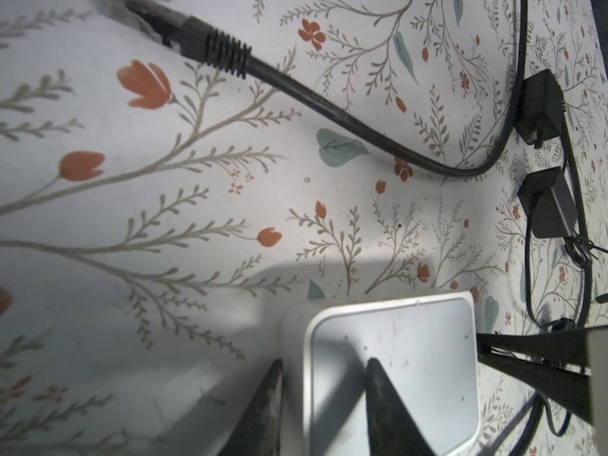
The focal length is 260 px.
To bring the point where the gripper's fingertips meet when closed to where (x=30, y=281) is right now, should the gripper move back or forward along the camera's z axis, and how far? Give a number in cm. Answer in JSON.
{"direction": "back", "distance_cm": 1.8}

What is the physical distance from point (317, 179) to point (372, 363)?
75mm

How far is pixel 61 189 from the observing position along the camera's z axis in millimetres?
80

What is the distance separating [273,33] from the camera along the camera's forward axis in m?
0.118

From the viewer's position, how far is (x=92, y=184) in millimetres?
84

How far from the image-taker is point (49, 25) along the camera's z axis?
83 mm

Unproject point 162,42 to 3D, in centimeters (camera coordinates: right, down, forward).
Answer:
(-4.7, -5.8, 8.9)

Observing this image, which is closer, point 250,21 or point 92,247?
point 92,247

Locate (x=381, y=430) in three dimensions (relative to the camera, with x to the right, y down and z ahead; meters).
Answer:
(0.022, 0.052, 0.069)

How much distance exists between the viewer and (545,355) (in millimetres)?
121

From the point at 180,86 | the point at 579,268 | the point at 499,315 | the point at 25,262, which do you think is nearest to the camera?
the point at 25,262

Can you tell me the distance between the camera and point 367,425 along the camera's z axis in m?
0.089

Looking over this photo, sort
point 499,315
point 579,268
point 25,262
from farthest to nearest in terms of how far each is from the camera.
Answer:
point 579,268 → point 499,315 → point 25,262

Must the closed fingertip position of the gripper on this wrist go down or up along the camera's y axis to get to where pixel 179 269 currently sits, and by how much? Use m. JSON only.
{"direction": "up", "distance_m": 0.038}

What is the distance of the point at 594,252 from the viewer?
11.79 inches

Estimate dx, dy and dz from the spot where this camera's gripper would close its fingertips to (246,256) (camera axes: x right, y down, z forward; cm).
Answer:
(-2.9, -4.1, 0.9)

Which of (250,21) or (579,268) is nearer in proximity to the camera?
(250,21)

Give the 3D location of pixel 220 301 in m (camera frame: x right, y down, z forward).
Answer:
(-0.030, 0.025, 0.097)

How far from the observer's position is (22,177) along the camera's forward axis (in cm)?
7.7

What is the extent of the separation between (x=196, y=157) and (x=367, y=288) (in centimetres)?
9.4

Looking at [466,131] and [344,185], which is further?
[466,131]

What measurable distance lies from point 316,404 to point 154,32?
13.3 cm

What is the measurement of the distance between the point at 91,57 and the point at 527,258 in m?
0.297

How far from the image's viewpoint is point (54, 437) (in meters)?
0.075

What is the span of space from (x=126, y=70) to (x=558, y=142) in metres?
0.403

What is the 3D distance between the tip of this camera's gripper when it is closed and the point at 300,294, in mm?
31
